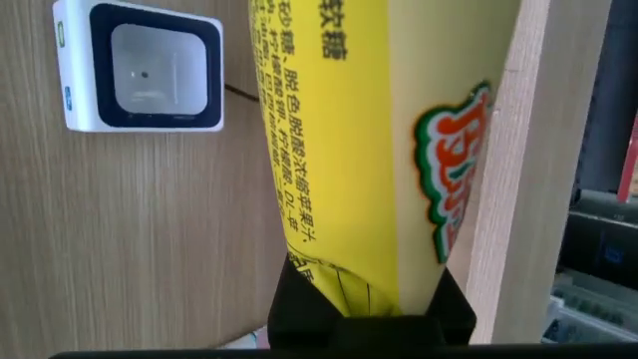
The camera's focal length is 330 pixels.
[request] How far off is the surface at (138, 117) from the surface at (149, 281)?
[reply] Somewhere around 0.183 metres.
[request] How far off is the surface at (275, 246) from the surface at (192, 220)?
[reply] Somewhere around 0.124 metres.
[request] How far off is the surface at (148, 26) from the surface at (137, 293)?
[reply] Somewhere around 0.256 metres.
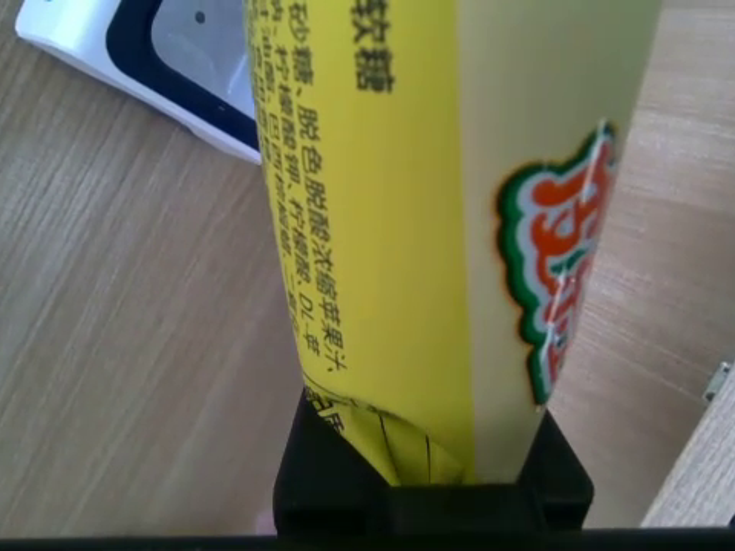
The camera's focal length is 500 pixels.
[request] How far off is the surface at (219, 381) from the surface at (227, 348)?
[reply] Somewhere around 0.026 metres.
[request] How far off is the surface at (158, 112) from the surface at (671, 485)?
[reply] Somewhere around 0.303 metres.
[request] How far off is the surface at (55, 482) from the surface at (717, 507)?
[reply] Somewhere around 0.347 metres.
